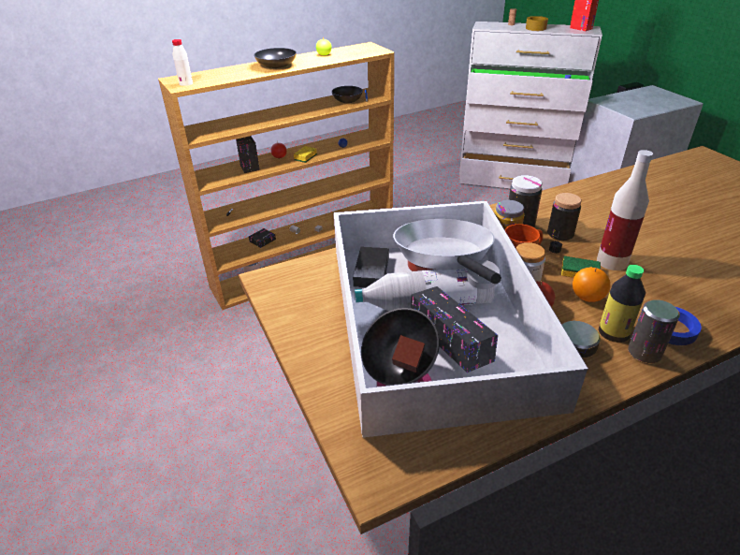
Who's farther from the camera here, the sponge @ x=575, y=265 or the can @ x=583, y=337?

sponge

Who's farther from the camera here, point x=244, y=487 or point x=510, y=235?

point x=244, y=487

Who's farther from the camera here, the jar @ x=564, y=216 or point x=509, y=318?

jar @ x=564, y=216

Who's farther from the camera here, the bottle @ x=626, y=217 or point x=550, y=343?

bottle @ x=626, y=217

